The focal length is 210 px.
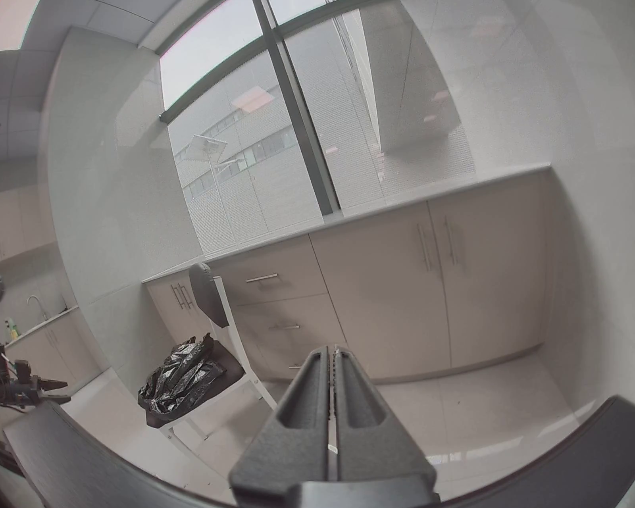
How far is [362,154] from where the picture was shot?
39.69 inches

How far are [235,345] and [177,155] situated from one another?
62.93 inches

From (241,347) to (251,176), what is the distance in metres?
1.010

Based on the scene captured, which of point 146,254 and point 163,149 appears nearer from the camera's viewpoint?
point 146,254

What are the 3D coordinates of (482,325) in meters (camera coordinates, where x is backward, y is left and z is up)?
(-0.572, -0.566, -0.258)

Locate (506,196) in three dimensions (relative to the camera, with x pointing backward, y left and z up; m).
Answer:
(-0.435, -0.536, 0.157)

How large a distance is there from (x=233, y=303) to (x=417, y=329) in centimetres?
75.5

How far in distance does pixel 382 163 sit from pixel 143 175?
5.450 feet

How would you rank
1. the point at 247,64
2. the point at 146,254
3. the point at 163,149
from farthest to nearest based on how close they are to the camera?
the point at 163,149 → the point at 146,254 → the point at 247,64

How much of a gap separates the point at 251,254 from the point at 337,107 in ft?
2.903

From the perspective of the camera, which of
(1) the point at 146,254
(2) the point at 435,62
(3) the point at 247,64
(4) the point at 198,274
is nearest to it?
(4) the point at 198,274

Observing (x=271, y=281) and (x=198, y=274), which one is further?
(x=271, y=281)

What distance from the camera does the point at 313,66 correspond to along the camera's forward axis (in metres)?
0.895

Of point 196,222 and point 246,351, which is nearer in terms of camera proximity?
point 246,351

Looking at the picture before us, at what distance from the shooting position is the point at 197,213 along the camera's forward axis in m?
1.493

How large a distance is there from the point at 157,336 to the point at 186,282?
0.592 m

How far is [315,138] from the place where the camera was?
3.350 feet

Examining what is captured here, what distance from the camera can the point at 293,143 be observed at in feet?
3.515

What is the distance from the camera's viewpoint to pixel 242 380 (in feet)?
2.049

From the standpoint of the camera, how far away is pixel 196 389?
52.3cm

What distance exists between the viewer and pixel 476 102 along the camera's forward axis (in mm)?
612

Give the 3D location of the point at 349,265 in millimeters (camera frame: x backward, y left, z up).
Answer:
(-654, -101, -38)

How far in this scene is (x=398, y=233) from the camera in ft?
1.886
